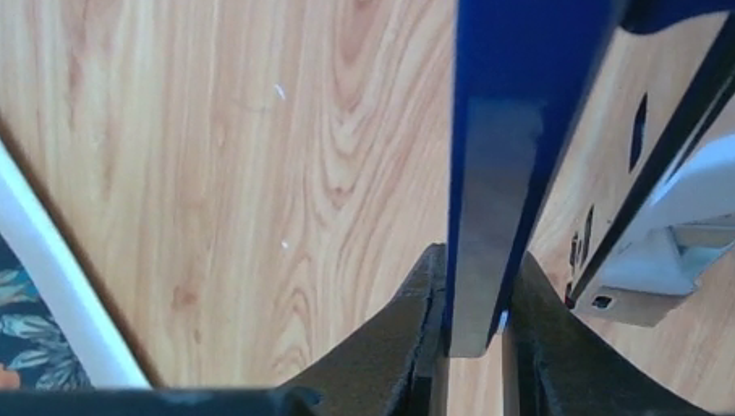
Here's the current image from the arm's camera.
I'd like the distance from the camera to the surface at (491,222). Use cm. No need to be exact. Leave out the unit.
8
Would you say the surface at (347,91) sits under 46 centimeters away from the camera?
Yes.
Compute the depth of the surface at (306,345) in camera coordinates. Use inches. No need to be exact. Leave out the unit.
12
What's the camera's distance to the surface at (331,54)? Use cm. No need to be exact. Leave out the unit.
25
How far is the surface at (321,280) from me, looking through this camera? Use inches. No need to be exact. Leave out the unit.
11
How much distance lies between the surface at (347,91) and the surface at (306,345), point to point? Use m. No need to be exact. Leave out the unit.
0.12
